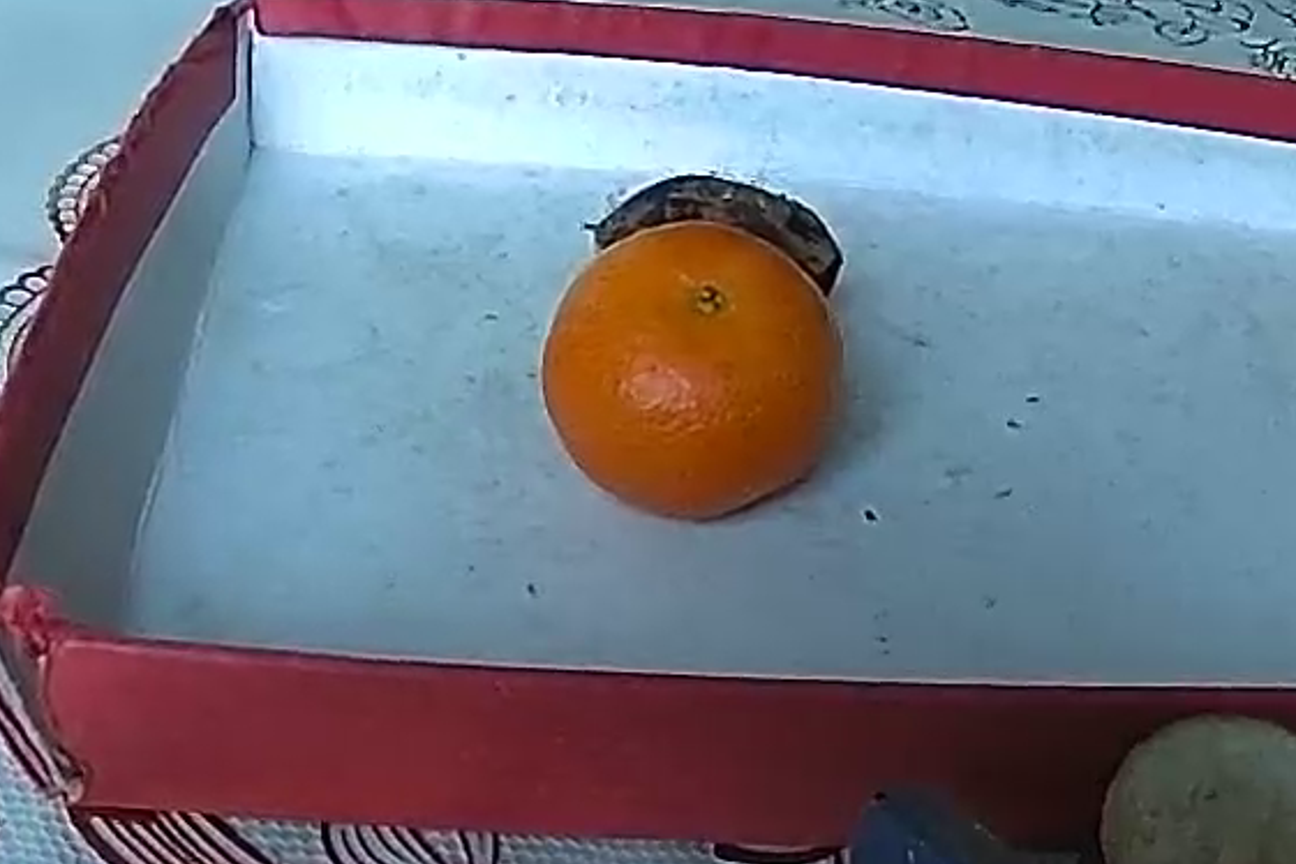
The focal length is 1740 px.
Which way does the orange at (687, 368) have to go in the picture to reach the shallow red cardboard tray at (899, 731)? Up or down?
Down.
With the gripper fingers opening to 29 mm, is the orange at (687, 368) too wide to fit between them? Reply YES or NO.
YES.
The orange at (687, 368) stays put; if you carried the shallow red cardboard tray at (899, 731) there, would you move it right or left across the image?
Left.
